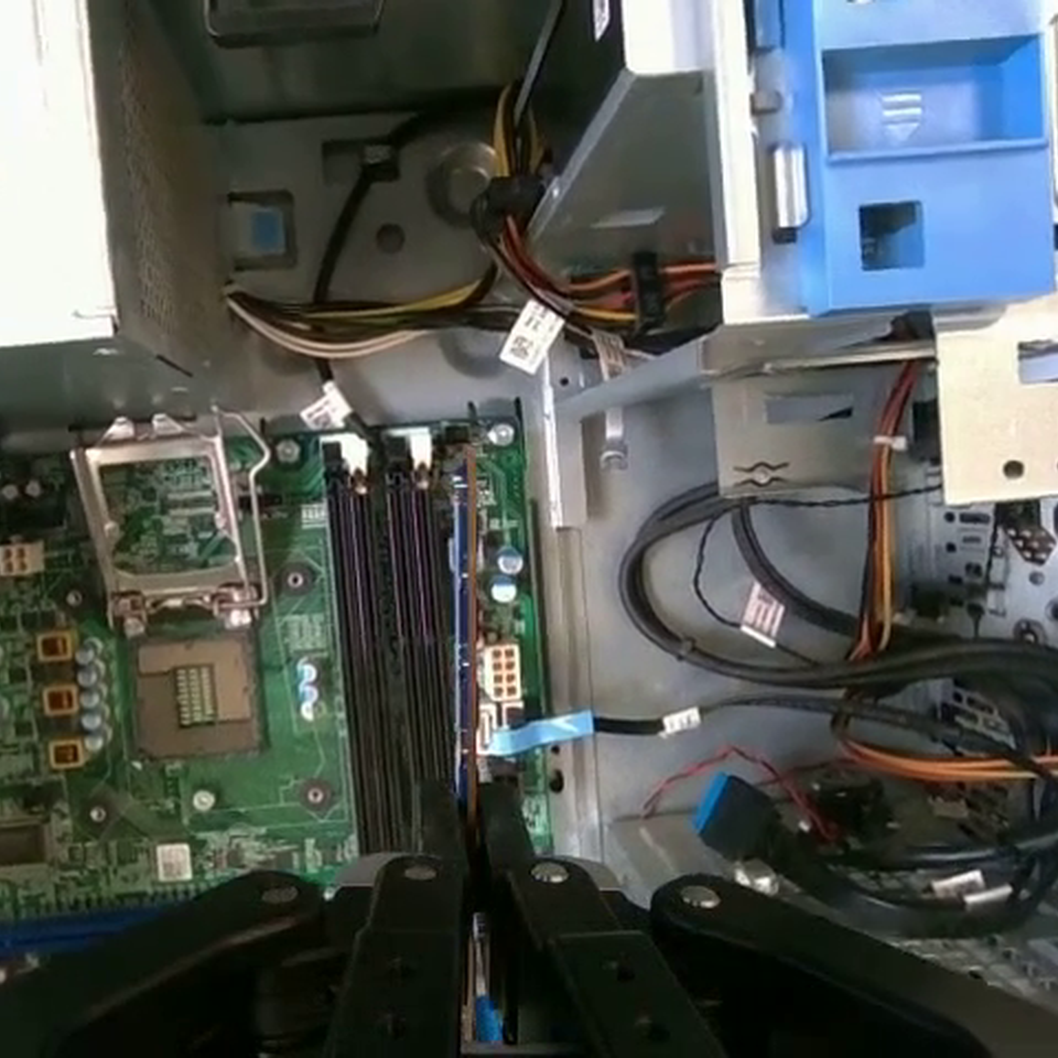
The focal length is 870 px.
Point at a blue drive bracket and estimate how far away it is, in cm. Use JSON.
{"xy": [907, 133], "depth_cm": 14.6}
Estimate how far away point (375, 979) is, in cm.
8.5
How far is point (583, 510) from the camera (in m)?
0.30
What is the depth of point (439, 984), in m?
0.08
